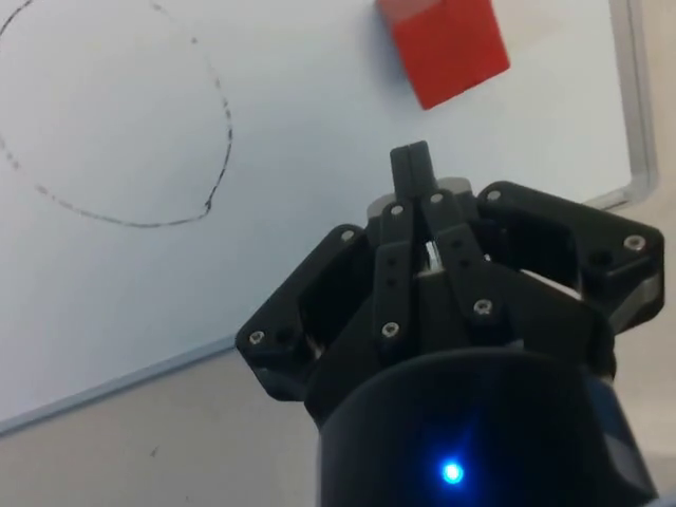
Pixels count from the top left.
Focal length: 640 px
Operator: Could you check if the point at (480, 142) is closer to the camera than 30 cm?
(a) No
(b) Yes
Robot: (a)
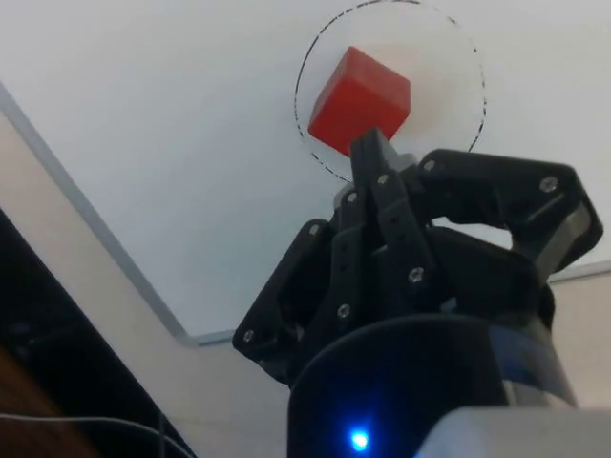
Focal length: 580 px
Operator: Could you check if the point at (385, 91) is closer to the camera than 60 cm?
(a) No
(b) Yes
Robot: (b)
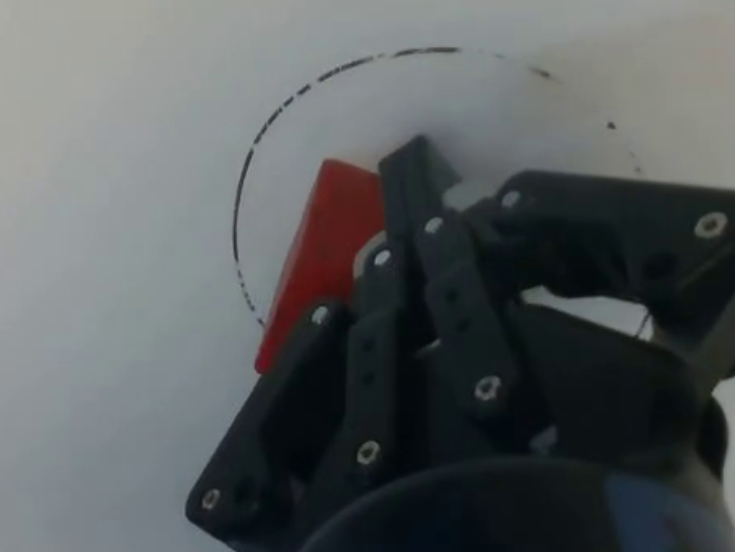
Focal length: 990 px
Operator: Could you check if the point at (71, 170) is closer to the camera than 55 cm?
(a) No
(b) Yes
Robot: (b)
